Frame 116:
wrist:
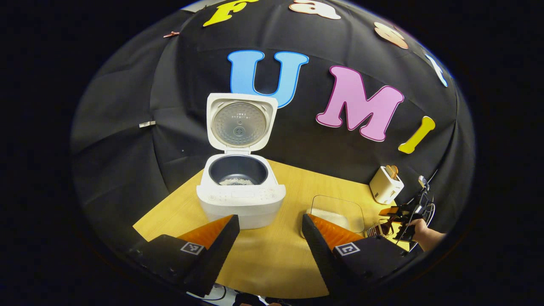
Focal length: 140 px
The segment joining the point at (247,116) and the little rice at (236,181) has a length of 28.8 cm.
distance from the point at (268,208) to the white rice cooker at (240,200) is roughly 7.1 cm
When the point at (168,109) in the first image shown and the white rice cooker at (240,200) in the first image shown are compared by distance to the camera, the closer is the white rice cooker at (240,200) in the first image shown.
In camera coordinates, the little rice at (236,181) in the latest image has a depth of 52.9 cm.
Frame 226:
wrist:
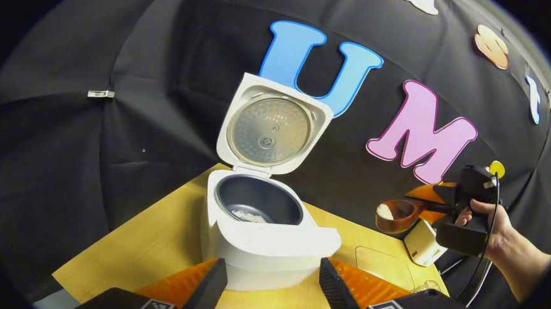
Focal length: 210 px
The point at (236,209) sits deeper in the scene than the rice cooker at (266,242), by 25.1 cm.
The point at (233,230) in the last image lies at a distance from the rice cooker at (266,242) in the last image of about 4.9 cm.
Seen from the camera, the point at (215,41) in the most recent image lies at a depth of 53.3 cm.
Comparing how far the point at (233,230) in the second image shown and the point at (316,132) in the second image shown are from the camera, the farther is the point at (316,132) in the second image shown.
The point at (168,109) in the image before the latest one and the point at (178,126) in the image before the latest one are 13.3 cm apart.
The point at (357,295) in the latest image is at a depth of 7.9 cm.
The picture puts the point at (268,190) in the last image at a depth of 51.3 cm.
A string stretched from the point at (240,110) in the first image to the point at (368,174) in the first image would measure 76.9 cm.
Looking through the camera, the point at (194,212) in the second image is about 49.1 cm away.
